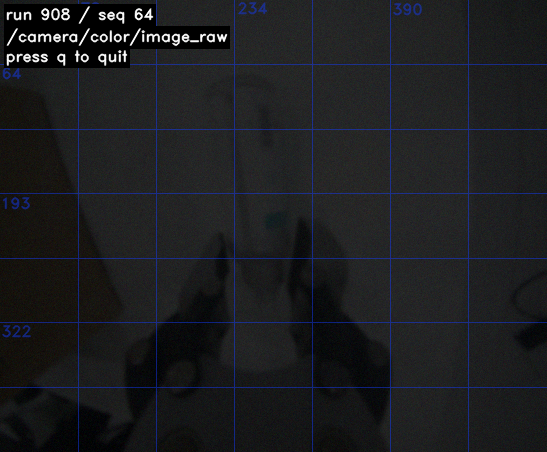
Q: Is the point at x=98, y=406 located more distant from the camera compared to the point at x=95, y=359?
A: yes
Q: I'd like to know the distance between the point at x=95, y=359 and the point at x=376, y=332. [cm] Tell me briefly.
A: ~35.9 centimetres
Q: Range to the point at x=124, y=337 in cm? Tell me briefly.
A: Approximately 24.1 centimetres.
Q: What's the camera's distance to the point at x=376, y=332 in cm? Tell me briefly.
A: Somewhere near 15.4 centimetres.
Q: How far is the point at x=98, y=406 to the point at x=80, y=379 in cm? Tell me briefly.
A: Looks like 6.0 centimetres.
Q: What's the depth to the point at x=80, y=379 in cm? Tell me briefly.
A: I'd estimate 31.0 centimetres.
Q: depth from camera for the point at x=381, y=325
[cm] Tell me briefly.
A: Looks like 15.2 centimetres.
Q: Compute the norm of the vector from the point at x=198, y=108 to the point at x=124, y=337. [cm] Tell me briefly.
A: Roughly 26.6 centimetres in a straight line.
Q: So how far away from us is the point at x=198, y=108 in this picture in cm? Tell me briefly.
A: It's roughly 14.5 centimetres from the lens.
